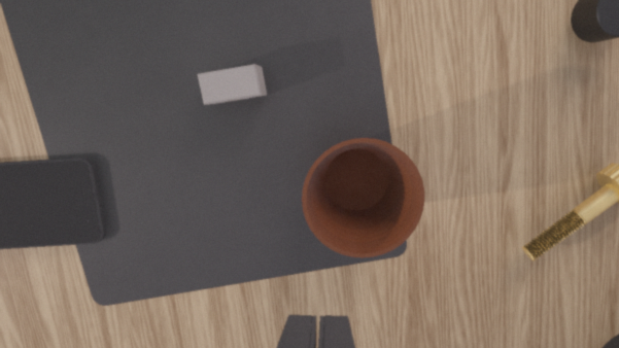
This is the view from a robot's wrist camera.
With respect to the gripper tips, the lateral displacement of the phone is 23.7cm left.
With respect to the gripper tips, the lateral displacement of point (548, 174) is 19.0cm right.
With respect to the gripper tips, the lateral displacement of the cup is 2.9cm right.
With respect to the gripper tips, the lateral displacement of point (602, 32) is 20.3cm right.
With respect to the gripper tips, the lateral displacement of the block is 7.2cm left.
